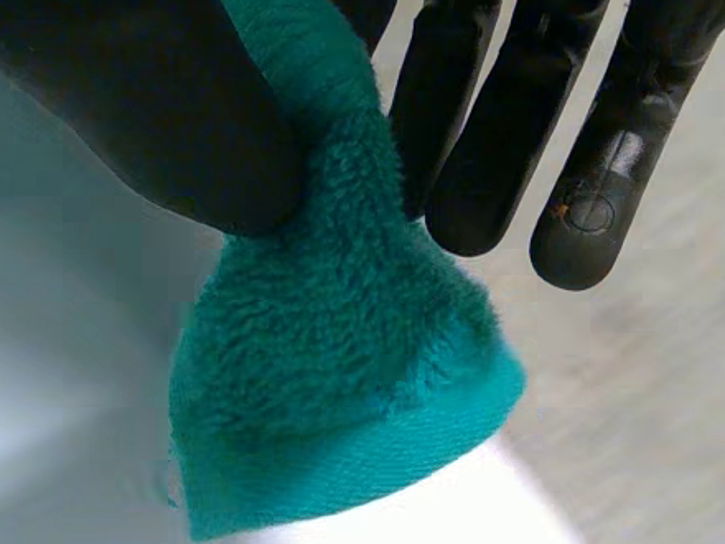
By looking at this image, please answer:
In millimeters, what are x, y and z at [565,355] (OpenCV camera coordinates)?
(183, 75, 580)

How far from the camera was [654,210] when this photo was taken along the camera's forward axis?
0.536 m

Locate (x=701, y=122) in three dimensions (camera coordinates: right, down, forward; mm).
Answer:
(273, -120, 515)

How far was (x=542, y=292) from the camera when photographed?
580mm

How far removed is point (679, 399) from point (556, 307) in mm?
129

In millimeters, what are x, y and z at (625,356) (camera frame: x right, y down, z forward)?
(229, 74, 561)

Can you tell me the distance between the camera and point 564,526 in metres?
0.583

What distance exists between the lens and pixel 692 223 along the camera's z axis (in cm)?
52.7

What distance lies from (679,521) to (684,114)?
13.78 inches

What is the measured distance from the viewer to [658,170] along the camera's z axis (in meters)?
0.532

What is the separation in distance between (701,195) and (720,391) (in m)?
0.165

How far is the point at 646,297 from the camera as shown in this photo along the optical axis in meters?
0.548

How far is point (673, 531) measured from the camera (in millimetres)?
565

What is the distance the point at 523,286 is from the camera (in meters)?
0.586

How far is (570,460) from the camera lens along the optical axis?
590mm
